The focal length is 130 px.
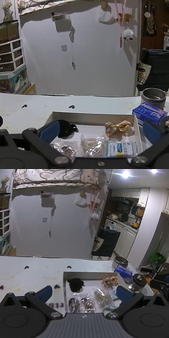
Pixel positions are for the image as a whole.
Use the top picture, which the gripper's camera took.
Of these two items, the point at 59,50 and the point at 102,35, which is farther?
the point at 59,50

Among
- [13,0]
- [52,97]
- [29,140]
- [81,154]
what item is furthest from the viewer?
[13,0]

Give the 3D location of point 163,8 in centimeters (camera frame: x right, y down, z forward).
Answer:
(186.2, -190.7, 247.5)

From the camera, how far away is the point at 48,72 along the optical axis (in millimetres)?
1397

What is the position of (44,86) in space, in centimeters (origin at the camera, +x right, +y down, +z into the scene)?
(-46.1, 2.3, 148.0)

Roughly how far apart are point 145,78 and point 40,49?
3.636 feet

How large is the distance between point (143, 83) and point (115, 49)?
1.557 ft

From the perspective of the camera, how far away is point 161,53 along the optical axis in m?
1.130

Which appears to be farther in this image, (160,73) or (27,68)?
(27,68)

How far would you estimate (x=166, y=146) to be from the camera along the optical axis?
0.058 m

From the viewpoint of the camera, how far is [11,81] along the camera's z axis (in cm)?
116.1

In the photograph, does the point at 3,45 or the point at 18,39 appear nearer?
the point at 3,45

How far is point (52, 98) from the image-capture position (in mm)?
704

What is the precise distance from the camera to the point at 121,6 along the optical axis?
960 millimetres

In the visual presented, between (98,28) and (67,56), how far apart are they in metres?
0.399

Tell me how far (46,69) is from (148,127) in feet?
4.502

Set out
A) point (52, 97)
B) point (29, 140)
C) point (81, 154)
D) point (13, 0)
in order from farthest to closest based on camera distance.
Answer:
point (13, 0), point (52, 97), point (81, 154), point (29, 140)

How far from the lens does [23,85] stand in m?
1.377

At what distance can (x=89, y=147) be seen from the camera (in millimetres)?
373

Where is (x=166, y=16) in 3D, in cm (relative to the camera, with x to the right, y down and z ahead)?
(194.5, -171.1, 254.5)

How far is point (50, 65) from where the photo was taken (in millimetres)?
1355

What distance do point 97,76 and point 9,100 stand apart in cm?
84.7

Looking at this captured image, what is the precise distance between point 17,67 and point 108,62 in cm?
91.4
